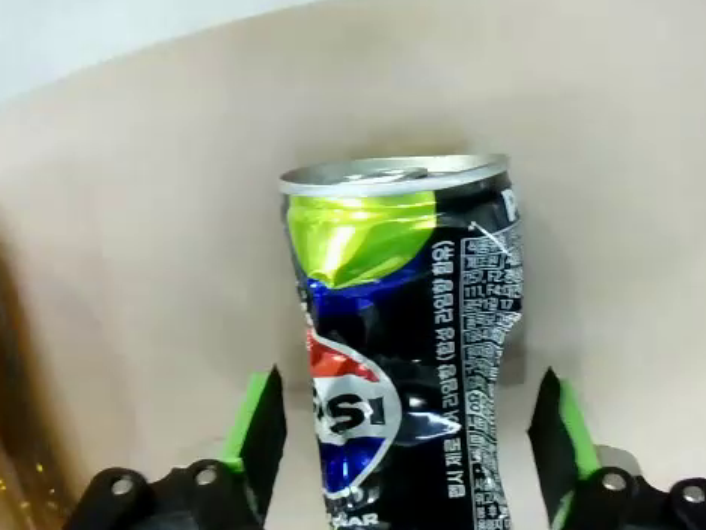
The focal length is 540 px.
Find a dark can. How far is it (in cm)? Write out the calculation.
Location: (405, 350)
Edges: (312, 377), (500, 364)
Span in pixels = √((500 - 312)² + (377 - 364)²) = 188 px
Actual span ≈ 4.0 cm
Distance from the camera = focal length × actual span / span in pixels = 540 × 4.0 / 188 = 11.5 cm
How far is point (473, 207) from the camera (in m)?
0.10
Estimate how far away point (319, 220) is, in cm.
10.4
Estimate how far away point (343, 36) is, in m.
0.13
